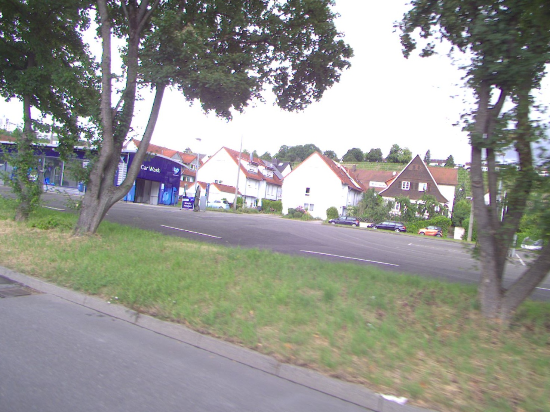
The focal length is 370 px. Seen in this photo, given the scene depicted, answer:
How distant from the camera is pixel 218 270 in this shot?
20.1 ft

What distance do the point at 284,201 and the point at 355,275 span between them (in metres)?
52.0

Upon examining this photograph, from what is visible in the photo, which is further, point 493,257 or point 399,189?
point 399,189

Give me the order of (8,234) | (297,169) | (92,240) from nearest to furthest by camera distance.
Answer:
(92,240)
(8,234)
(297,169)

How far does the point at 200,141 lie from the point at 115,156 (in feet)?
60.5

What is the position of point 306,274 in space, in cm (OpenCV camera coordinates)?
(55, 115, 630)

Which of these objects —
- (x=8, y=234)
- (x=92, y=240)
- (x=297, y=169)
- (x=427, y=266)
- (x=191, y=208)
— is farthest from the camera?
(x=297, y=169)

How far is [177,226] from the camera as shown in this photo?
47.4 feet

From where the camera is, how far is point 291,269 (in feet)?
21.4

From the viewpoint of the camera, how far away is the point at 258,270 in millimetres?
6116

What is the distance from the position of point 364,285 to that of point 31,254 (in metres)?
5.80

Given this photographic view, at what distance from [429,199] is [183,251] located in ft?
149

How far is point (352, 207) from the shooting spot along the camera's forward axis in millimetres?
50015

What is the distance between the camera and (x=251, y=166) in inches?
2513

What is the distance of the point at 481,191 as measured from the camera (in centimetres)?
445

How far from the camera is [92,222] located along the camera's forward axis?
8483mm

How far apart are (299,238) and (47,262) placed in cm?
967

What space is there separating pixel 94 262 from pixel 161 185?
98.5ft

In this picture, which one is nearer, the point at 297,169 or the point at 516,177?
the point at 516,177

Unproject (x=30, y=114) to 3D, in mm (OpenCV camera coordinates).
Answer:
(-6304, -2257, 10262)

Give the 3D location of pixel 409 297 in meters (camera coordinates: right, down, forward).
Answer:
(2.05, 1.35, 5.43)

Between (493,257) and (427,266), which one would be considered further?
(427,266)

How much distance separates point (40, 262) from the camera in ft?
21.1
